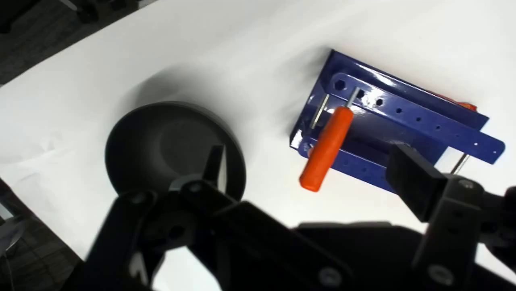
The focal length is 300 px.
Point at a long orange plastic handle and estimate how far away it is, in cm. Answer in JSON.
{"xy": [325, 150], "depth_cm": 28.2}
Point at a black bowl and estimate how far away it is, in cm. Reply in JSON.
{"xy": [165, 134], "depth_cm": 43.9}
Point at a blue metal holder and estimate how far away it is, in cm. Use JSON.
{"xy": [404, 115], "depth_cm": 32.2}
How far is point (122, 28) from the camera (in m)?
0.394
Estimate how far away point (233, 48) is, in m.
0.399
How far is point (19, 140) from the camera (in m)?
0.422
